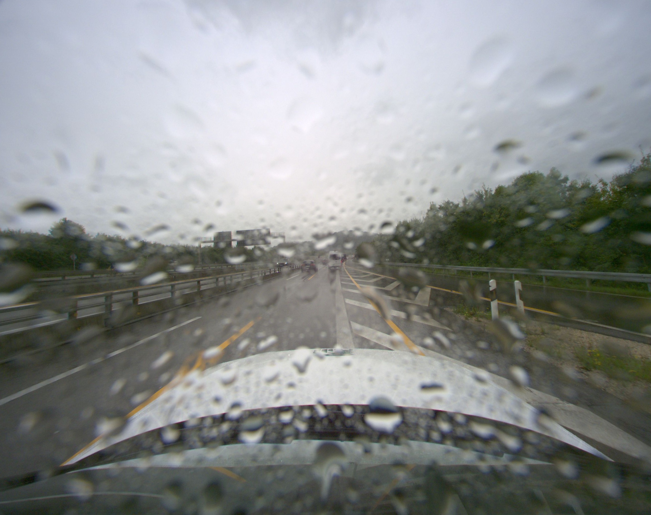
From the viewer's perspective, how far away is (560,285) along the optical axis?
40.7 feet

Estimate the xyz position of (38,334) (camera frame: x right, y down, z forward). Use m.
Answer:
(-5.14, 1.36, 4.29)

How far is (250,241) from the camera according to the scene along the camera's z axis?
215ft

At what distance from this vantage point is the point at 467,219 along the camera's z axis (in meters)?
24.7

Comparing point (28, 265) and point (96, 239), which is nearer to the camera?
point (28, 265)

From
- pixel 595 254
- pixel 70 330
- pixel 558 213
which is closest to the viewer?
pixel 70 330

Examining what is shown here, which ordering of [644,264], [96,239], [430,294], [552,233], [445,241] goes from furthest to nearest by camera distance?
1. [96,239]
2. [445,241]
3. [552,233]
4. [644,264]
5. [430,294]

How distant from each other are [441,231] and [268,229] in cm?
4674

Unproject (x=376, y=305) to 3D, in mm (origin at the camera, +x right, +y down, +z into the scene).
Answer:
(1503, 1572, 7920)

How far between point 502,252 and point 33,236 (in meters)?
55.7

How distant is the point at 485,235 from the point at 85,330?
2632 cm

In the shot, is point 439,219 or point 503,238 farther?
point 439,219

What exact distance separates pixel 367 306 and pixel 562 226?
17.9 m

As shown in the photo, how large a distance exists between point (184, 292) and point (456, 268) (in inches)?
800

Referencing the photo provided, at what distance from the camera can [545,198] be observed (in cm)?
1933

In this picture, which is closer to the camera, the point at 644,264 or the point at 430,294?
the point at 430,294

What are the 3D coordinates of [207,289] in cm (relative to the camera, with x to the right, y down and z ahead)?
(-492, 133, 978)

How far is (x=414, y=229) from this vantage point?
38.2m

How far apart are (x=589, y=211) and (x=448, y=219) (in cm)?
1524

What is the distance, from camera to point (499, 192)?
75.7 feet

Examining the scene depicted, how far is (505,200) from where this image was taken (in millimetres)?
20712

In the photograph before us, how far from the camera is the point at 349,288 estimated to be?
40.5 feet

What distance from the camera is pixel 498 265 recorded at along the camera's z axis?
65.4 feet
